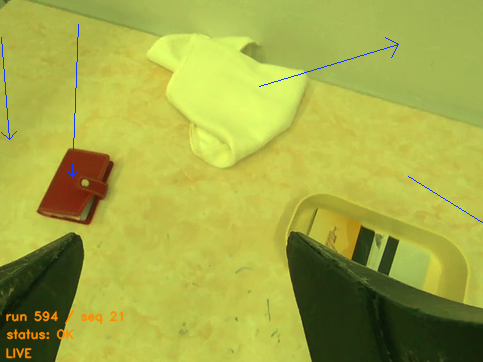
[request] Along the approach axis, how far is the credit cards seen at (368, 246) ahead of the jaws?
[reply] Roughly 0.132 metres ahead of the tips.
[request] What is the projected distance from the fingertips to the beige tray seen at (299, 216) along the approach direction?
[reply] I'd say 0.180 metres.
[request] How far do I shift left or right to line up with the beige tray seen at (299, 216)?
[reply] About 0.141 metres to the right.
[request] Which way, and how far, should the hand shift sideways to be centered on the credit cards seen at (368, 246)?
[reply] Something like 0.214 metres to the right.
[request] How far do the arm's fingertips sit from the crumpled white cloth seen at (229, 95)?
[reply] Estimated at 0.412 metres.
